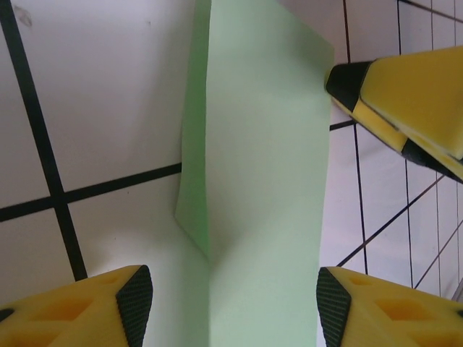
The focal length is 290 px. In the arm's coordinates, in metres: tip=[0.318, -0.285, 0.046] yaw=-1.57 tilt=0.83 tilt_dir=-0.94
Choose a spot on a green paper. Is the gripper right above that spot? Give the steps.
Green paper: at (192, 210)
Going straight down, the gripper lands at: (176, 254)
Gap right in the image ~ 0.007 m
Gap up in the image ~ 0.019 m
Image right, in the arm's axes = (cos(yaw), sin(yaw)) = (cos(-1.57), sin(-1.57)) = (0.001, -1.000)
Image up, in the arm's axes = (-sin(yaw), cos(yaw)) = (1.000, 0.001)
Move = gap right * image right + gap up * image up = 0.007 * (0.001, -1.000) + 0.019 * (1.000, 0.001) = (0.019, -0.007) m
New position = tip + move = (0.318, -0.285) + (0.019, -0.007) = (0.337, -0.292) m
Distance to move = sqrt(0.019**2 + (-0.007)**2) = 0.02025 m
Lined up (within 0.02 m)? 0.02025 >= 0.02, so no
